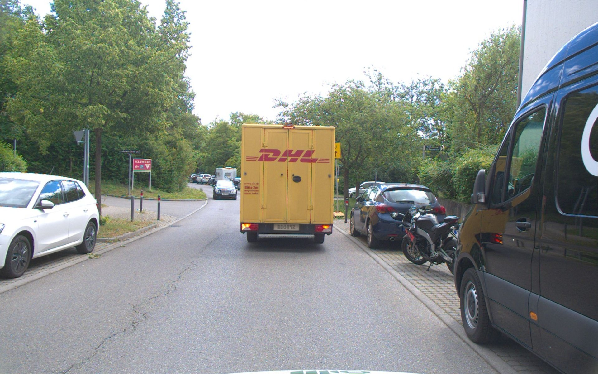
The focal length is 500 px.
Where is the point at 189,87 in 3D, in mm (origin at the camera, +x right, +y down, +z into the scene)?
(-11065, -8938, 48793)

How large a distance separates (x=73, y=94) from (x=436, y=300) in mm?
10325

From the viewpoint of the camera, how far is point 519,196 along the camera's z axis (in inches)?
169

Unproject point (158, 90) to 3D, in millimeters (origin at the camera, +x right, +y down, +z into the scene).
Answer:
(-3958, -2417, 13684)

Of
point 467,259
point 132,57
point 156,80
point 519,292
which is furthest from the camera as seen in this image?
point 156,80

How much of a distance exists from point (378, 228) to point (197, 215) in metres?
12.3

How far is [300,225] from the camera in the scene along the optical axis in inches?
430

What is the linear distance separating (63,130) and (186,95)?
33.3m

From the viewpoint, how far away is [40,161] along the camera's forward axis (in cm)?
3208

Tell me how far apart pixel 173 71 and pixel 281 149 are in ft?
13.1

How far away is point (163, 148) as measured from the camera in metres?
35.0

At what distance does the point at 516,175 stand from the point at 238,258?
6.79 metres

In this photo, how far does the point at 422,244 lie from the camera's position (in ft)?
29.7

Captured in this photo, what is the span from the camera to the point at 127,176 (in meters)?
34.4

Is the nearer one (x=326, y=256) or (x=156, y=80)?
(x=326, y=256)

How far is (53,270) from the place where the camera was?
825 cm

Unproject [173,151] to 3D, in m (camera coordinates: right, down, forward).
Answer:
(-9.39, -2.21, 36.33)

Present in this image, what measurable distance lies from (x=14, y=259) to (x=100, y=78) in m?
7.42

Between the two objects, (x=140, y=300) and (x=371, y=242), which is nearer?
(x=140, y=300)

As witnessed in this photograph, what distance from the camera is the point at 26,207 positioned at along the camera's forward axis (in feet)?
25.2

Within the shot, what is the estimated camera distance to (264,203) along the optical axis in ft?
35.7

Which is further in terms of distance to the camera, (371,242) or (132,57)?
(132,57)

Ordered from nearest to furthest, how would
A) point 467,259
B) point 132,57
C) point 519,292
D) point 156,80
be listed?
1. point 519,292
2. point 467,259
3. point 132,57
4. point 156,80
